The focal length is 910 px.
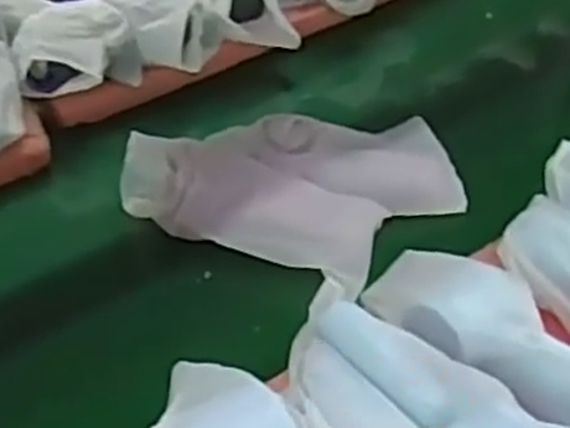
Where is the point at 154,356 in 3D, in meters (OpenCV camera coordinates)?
(-0.088, 0.096, 0.607)

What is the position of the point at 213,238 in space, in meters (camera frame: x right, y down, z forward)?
(-0.052, 0.019, 0.660)

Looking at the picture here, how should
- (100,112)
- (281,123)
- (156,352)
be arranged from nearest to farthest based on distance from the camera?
1. (156,352)
2. (281,123)
3. (100,112)

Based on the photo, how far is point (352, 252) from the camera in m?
0.652

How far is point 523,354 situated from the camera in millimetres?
522

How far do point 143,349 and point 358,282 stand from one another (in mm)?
156

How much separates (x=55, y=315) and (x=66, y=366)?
4.1 cm

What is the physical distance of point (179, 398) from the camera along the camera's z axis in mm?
492

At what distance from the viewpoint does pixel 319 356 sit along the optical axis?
0.541 metres

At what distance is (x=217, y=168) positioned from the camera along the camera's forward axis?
0.671 m

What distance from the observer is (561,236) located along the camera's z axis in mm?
605

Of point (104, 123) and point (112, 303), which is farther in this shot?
point (104, 123)

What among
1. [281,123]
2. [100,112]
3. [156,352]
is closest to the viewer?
[156,352]

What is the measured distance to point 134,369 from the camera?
60.0 centimetres

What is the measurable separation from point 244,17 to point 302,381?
428 millimetres

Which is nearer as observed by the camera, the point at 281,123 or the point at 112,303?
the point at 112,303

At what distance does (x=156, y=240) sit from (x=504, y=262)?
0.257m

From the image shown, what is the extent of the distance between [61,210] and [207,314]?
0.267 m

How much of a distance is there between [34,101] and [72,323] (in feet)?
0.814

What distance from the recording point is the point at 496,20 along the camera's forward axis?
125.1 cm

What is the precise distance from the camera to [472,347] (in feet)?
1.750

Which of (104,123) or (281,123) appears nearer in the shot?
(281,123)

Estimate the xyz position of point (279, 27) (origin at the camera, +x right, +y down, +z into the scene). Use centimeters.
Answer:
(-0.5, -17.3, 86.3)
